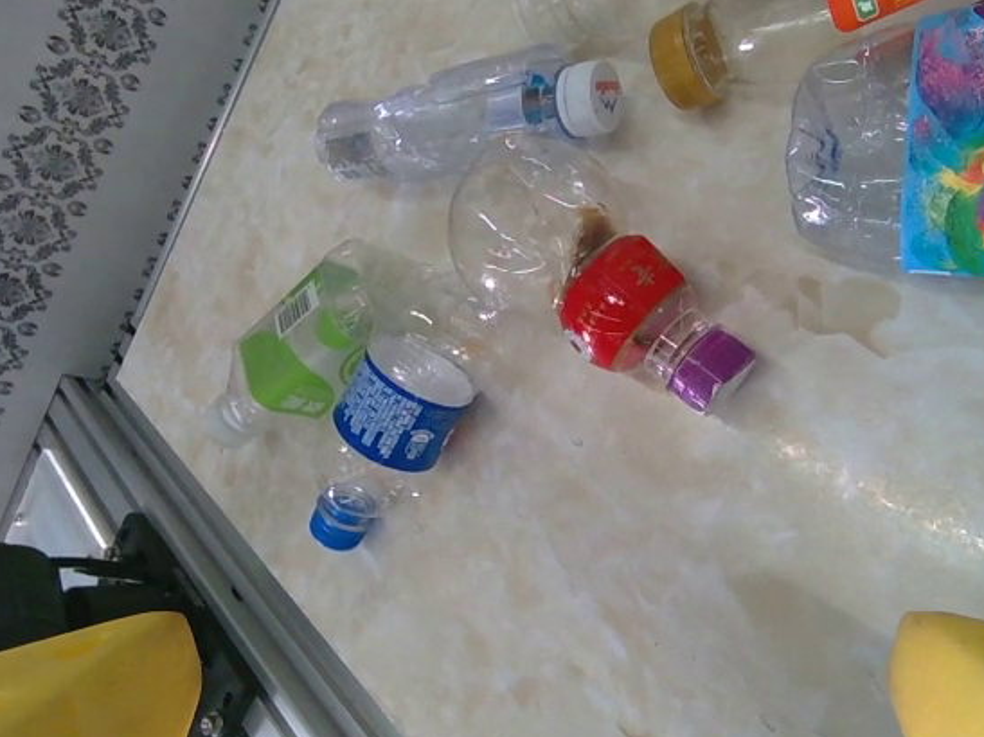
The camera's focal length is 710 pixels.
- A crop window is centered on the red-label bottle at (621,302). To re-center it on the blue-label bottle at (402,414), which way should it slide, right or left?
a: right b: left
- b
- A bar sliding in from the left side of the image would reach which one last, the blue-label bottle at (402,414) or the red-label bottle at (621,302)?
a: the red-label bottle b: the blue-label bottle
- a
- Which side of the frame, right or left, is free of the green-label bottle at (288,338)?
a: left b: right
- b
